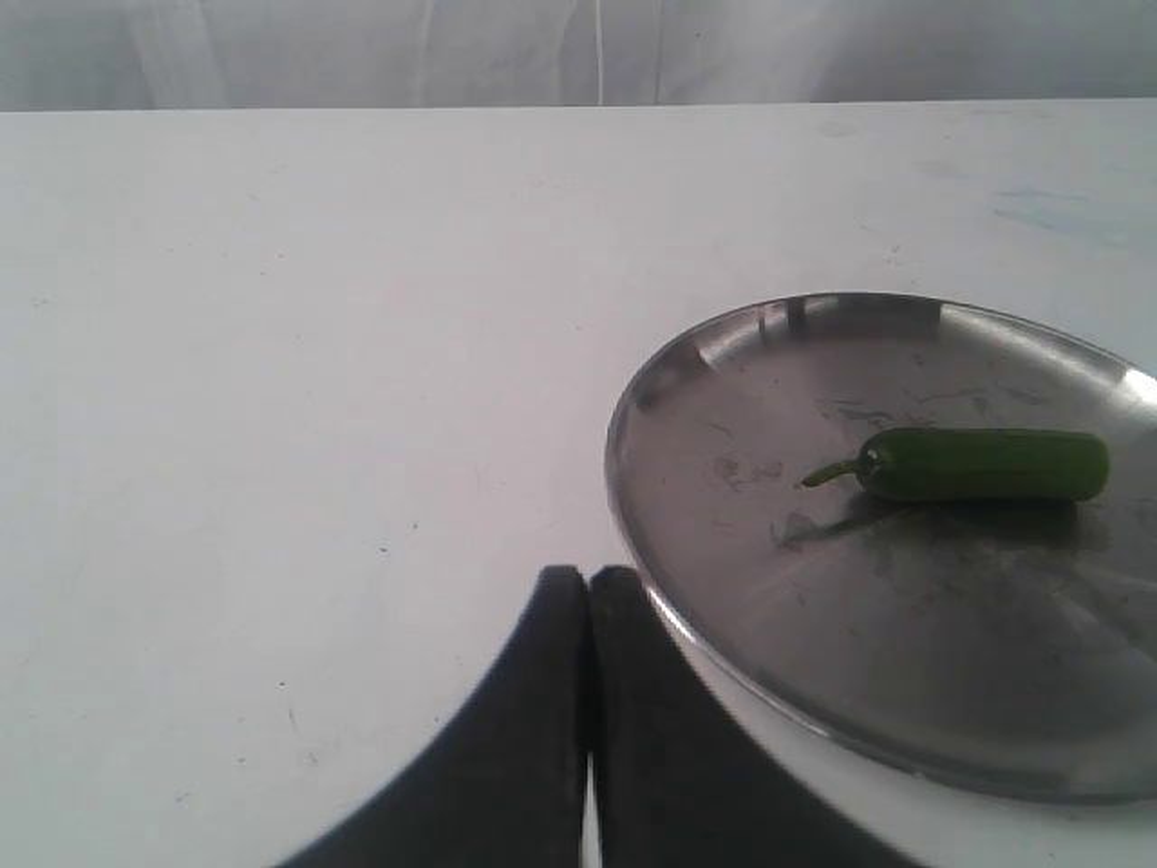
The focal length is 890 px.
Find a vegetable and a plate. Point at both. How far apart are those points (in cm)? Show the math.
Vegetable: pixel (977, 463), depth ≈ 33.2 cm
Plate: pixel (724, 671), depth ≈ 27.9 cm
Difference across the image ≈ 11.9 cm
Depth difference = 33.2 - 27.9 = 5.3 cm
Distance = √(difference across the image² + depth difference²) = √(11.9² + 5.3²) = 13.0 cm
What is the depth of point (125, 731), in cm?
25.9
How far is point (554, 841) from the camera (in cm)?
6.1
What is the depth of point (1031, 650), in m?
0.29
